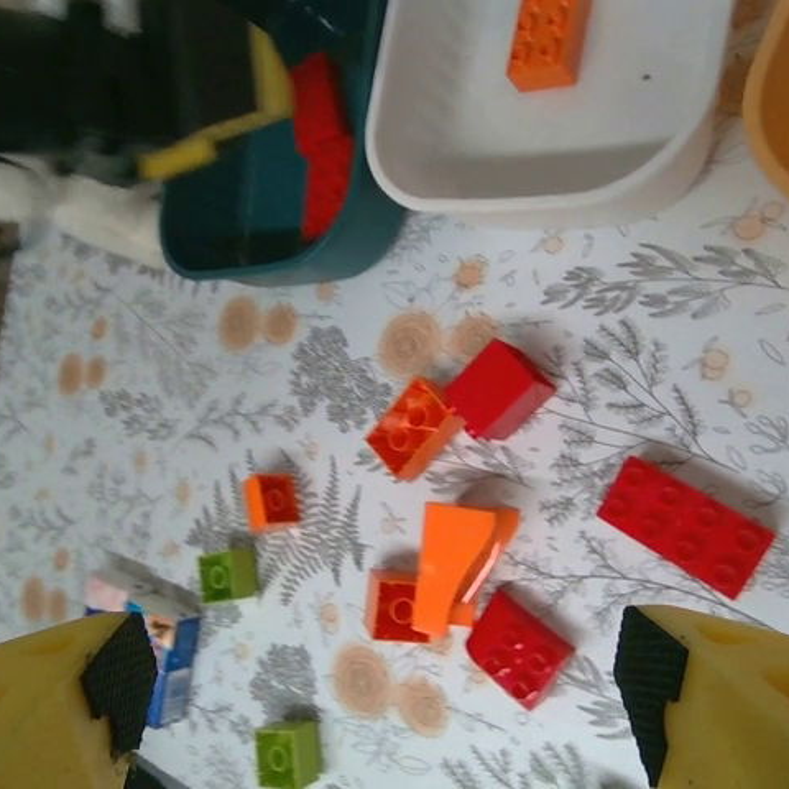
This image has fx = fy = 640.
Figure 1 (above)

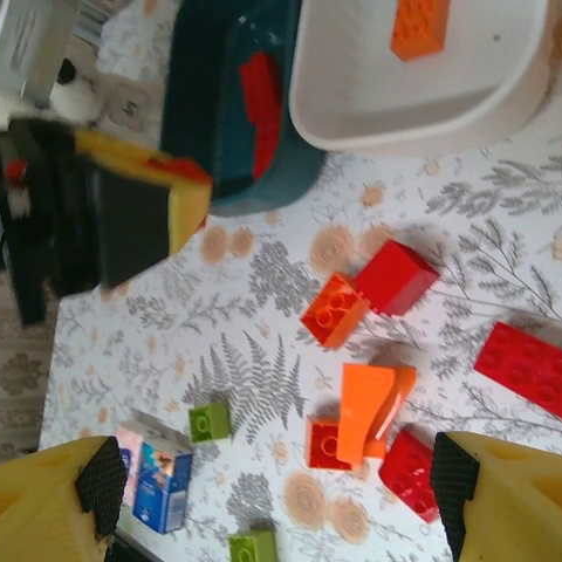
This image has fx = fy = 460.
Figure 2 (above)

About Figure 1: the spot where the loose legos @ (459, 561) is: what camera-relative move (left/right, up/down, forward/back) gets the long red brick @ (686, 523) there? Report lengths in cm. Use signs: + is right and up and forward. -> (-8.9, -2.6, 4.3)
